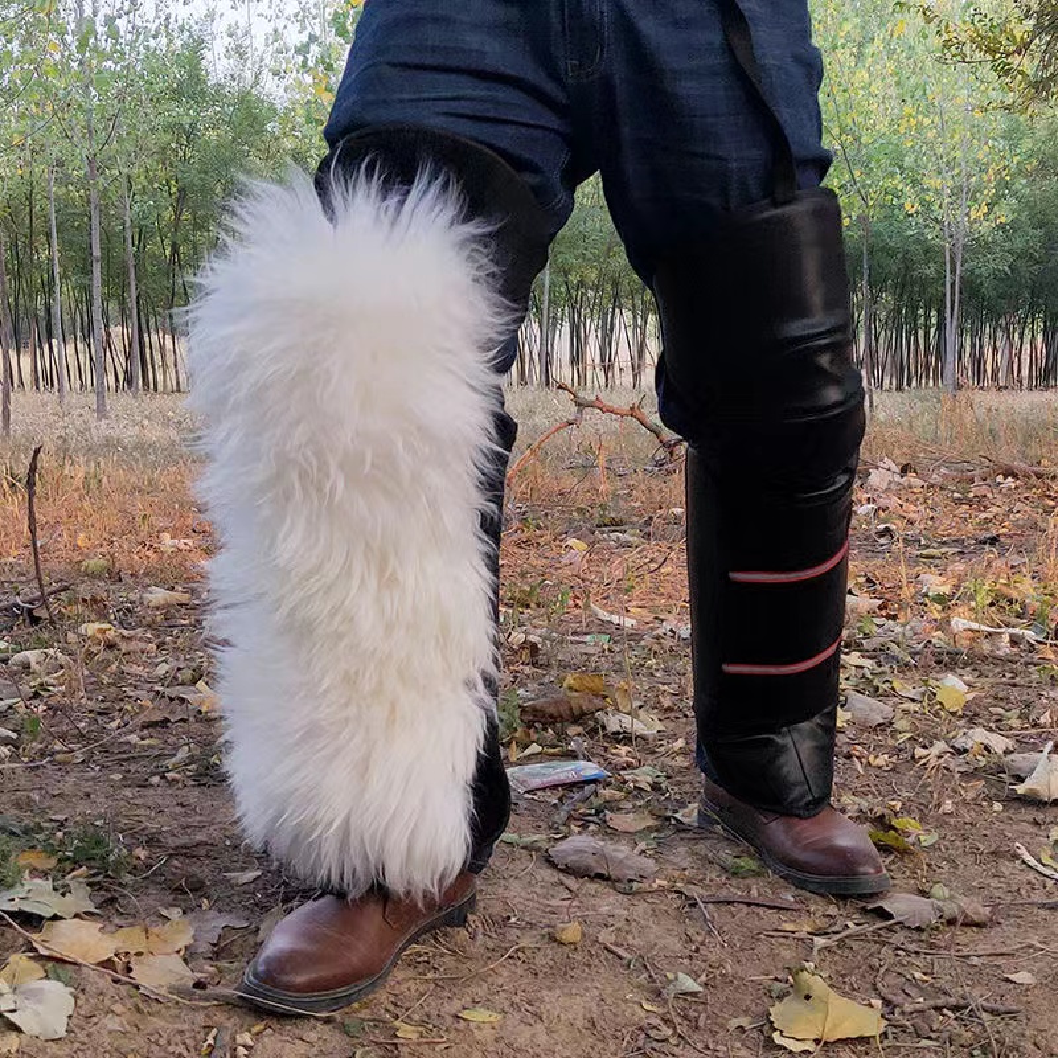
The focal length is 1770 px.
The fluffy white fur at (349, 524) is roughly 0.2 m across.
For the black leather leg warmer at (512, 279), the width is 0.2 m.
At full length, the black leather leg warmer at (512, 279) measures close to 0.6 m.
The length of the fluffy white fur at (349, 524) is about 0.6 m.
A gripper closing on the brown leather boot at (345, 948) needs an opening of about 0.1 m.
